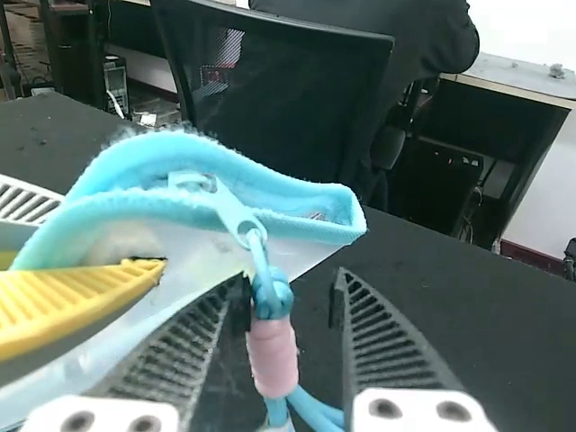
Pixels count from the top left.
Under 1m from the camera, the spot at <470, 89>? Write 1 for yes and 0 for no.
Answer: 0
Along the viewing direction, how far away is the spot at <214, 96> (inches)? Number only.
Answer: 30.3
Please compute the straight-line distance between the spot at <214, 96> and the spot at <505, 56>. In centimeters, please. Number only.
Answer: 112.8
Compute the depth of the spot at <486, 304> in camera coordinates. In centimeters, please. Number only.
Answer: 36.0
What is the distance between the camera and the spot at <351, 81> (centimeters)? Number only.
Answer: 63.9
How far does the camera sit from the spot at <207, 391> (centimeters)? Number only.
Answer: 8.9
